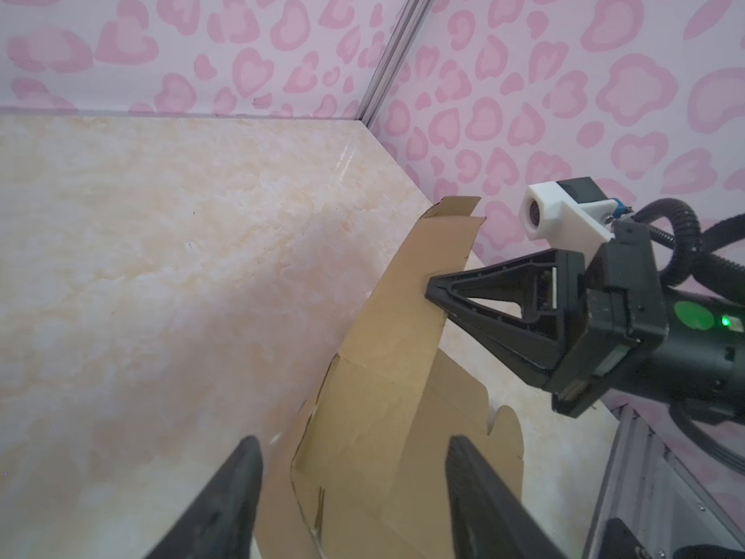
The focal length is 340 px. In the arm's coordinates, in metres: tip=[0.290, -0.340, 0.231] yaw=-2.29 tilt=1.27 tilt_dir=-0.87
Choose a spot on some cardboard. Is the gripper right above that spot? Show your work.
Cardboard: at (333, 471)
Where the gripper would land: (212, 551)
Gap right in the picture ≈ 0.024 m
Gap up in the picture ≈ 0.015 m
Picture right, in the arm's axes = (cos(yaw), sin(yaw)) = (cos(-2.29), sin(-2.29)) = (-0.659, -0.752)
Picture up, in the arm's axes = (-sin(yaw), cos(yaw)) = (0.752, -0.659)
Move = gap right × picture right + gap up × picture up = 0.024 × (-0.659, -0.752) + 0.015 × (0.752, -0.659) = (-0.005, -0.028) m
Target = tip + move = (0.290, -0.340) + (-0.005, -0.028) = (0.285, -0.368) m
Length of the move = √((-0.005)² + (-0.028)²) = 0.028 m
Lined up (within 0.02 m)? 0.028 ≥ 0.02, so no
